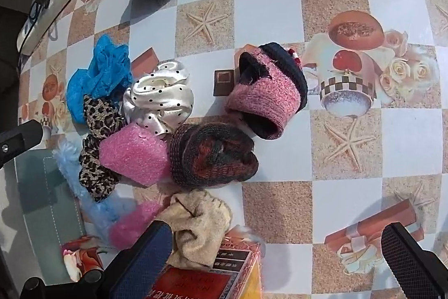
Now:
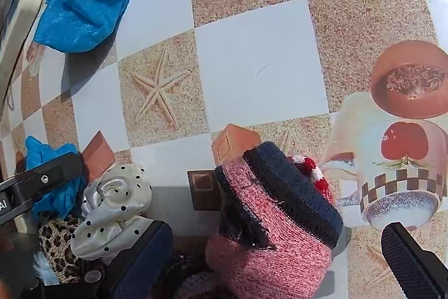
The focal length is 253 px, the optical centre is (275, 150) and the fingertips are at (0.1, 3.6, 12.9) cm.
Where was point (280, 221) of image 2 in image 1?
[275, 69]
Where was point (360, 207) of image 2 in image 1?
[319, 96]
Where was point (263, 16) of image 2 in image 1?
out of view
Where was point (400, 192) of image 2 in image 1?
[344, 90]
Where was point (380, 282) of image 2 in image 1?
[334, 158]
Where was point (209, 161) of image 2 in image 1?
[231, 64]
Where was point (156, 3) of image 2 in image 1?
out of view
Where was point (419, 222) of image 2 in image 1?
[358, 113]
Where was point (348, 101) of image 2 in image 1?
[315, 37]
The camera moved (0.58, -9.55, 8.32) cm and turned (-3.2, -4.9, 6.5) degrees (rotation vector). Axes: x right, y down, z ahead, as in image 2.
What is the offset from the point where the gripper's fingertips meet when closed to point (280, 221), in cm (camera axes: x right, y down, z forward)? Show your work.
In image 1: (275, 69)
Lens distortion: small
Corrected for the turn = (275, 69) rotated by (3.2, 4.9, -6.5) degrees = (287, 52)
Parallax in y = 52 - 221 = -169 px
Pixels from centre = 52 - 150 = -98 px
Depth = (focal length · move down - pixels from centre · move ahead) / parallax = (253 · (-9.55) - (-98) · 8.32) / (-169) = (-2416.15 - (-815.36)) / (-169) = -1600.79 / (-169) = 9.5 cm
Right of the camera = (x - centre x) · depth / focal length = (280 - 275) · 9.5 / 253 = 0.2 cm
Down from the camera = (y - centre y) · depth / focal length = (221 - 150) · 9.5 / 253 = 2.7 cm
Offset = (right, down, depth) - fingertips = (0.2, 2.7, 9.5) - (0.1, 3.6, 12.9) = (0.1, -0.9, -3.4) cm
Between the fingers? maybe
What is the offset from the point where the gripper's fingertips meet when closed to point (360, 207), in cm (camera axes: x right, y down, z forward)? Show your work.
In image 1: (319, 96)
Lens distortion: small
Corrected for the turn = (319, 96) rotated by (3.2, 4.9, -6.5) degrees = (335, 74)
Parallax in y = 74 - 207 = -133 px
Pixels from centre = 74 - 150 = -76 px
Depth = (focal length · move down - pixels from centre · move ahead) / parallax = (253 · (-9.55) - (-76) · 8.32) / (-133) = (-2416.15 - (-632.32)) / (-133) = -1783.83 / (-133) = 13.4 cm
Right of the camera ≈ 4.8 cm
Down from the camera ≈ 3.2 cm
Offset = (right, down, depth) - fingertips = (4.8, 3.2, 13.4) - (0.1, 3.6, 12.9) = (4.7, -0.4, 0.5) cm
Between the fingers? maybe
